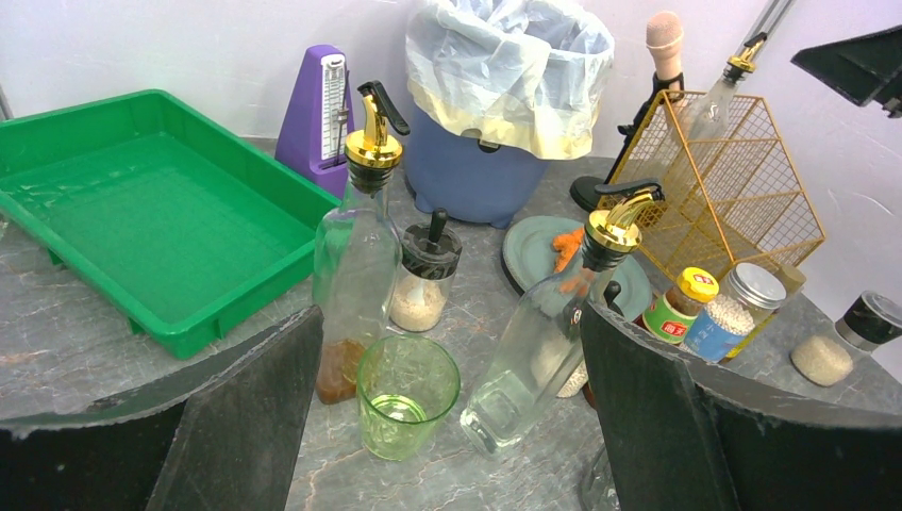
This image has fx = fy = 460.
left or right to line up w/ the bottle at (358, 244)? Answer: Left.
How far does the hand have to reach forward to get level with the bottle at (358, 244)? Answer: 126 mm.
